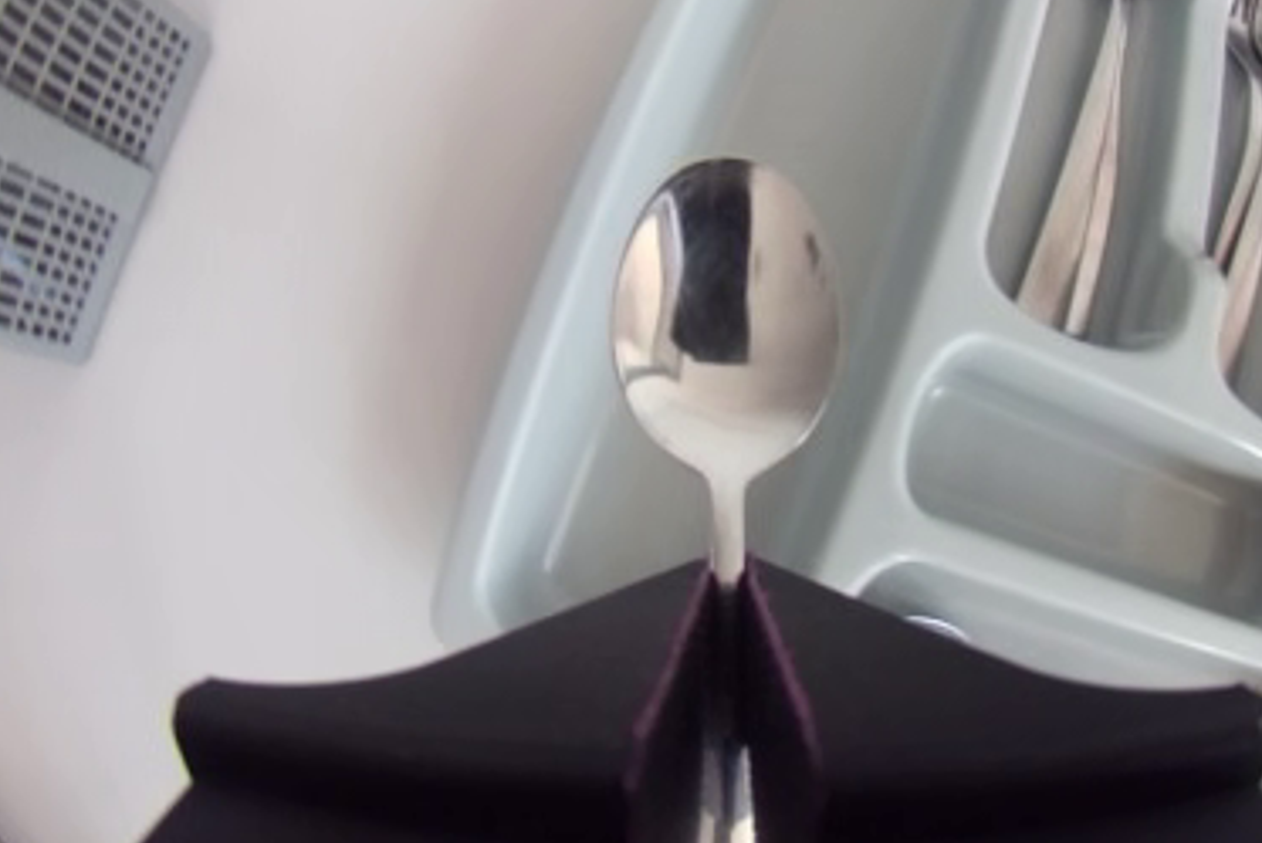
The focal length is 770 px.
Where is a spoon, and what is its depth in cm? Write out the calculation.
Location: (725, 340)
Endpoints: (620, 374), (834, 374)
Span in the image = 834 - 620 = 214 px
Actual span ≈ 2.7 cm
Distance from the camera = focal length · actual span / span in the image = 770 · 2.7 / 214 = 9.7 cm
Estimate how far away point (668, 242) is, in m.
0.096
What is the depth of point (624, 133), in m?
0.173
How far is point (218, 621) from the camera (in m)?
0.209
